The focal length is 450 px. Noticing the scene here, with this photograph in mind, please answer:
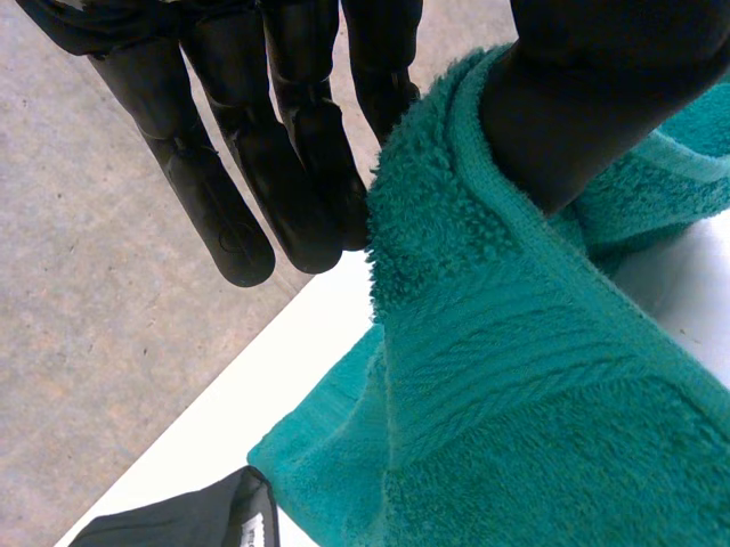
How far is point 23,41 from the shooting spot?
1.787 feet

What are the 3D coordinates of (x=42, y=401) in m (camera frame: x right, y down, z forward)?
(-0.410, 0.158, 0.562)

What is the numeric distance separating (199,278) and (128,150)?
196mm

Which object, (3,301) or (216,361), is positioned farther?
(216,361)

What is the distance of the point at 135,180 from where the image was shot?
0.605 m

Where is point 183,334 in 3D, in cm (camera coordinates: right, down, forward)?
(-26.2, 8.2, 63.9)

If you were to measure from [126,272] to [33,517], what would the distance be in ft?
1.072

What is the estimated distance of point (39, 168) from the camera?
554 mm

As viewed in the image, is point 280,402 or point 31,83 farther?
point 31,83

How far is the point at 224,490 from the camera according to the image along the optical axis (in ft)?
1.004

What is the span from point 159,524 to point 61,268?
0.393 m

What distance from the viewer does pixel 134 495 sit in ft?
1.704

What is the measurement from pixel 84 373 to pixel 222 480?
37.7 cm

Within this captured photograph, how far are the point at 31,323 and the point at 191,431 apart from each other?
241 millimetres

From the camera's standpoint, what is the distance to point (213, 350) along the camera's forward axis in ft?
2.164

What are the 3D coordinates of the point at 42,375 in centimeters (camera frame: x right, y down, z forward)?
(-40.9, 12.4, 56.1)

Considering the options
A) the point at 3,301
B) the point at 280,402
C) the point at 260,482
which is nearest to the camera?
the point at 260,482

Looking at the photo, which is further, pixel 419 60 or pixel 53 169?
pixel 419 60

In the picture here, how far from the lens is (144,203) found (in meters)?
0.611

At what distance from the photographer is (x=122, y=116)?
0.596 m

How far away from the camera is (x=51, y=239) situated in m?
0.562

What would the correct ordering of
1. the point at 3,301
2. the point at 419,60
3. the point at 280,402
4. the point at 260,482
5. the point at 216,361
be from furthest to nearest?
the point at 419,60 > the point at 216,361 > the point at 3,301 > the point at 280,402 > the point at 260,482

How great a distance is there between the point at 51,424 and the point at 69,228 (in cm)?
25.2
